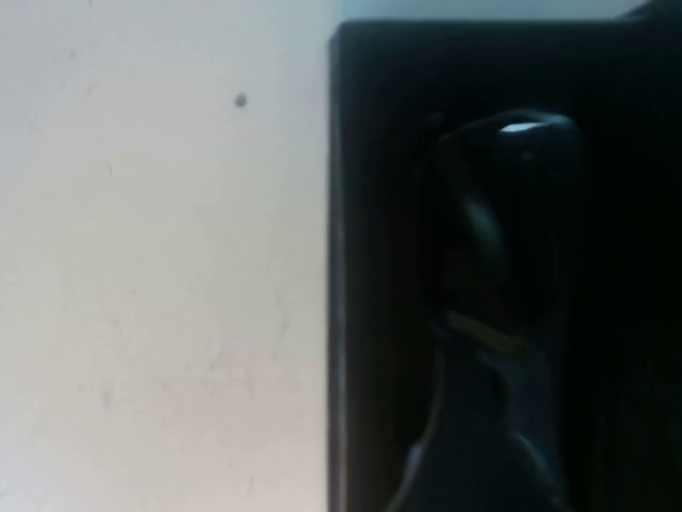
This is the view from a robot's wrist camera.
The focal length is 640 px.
What depth does the camera see point (233, 393) at? No need to be exact.
~19 cm
Point (304, 56) is how far from the camera? No need to be exact.
~18 cm
I'd like the distance from the camera to point (30, 434). No need to be exact.
~19 cm
